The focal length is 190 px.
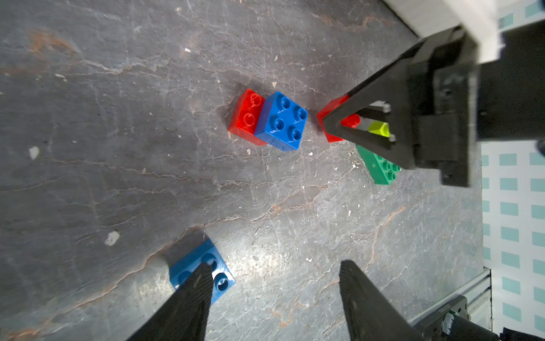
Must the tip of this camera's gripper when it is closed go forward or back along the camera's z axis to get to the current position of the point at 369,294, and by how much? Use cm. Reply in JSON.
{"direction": "back", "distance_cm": 2.4}

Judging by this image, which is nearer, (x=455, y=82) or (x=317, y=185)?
(x=455, y=82)

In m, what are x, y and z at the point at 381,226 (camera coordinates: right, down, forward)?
(0.150, 0.080, 0.266)

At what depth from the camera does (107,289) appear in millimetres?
117

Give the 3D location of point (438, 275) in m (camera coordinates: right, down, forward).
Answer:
(0.307, 0.193, 0.355)

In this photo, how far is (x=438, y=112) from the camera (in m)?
0.097

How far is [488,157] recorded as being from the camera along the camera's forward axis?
0.529m

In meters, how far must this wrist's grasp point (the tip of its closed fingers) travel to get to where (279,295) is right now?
0.106

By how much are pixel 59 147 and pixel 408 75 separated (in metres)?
0.204

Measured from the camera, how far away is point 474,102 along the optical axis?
0.292ft

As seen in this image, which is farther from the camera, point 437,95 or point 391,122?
point 391,122

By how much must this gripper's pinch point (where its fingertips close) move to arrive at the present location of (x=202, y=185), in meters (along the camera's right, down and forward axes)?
(-0.056, -0.036, 0.052)

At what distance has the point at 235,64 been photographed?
164 mm

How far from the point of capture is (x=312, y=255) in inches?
7.91

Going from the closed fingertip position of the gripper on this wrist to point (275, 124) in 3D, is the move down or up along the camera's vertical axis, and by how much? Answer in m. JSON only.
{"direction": "up", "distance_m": 0.078}

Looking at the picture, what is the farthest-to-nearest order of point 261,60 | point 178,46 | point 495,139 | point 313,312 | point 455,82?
point 313,312 → point 261,60 → point 178,46 → point 495,139 → point 455,82

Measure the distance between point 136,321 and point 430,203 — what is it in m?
0.438

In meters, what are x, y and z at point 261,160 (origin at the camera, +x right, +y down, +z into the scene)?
(-0.012, -0.004, 0.173)

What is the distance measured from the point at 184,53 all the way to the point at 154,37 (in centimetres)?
2.0

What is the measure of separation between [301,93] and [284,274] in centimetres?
17.1

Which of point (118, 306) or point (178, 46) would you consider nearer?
point (118, 306)

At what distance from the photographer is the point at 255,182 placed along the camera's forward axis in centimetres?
17.0

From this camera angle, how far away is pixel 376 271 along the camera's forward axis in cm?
25.7

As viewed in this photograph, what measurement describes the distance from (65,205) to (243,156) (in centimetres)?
11.3

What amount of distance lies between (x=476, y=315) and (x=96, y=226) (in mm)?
734

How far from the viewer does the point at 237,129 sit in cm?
14.7

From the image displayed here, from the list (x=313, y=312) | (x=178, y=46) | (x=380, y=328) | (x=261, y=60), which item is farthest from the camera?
(x=313, y=312)
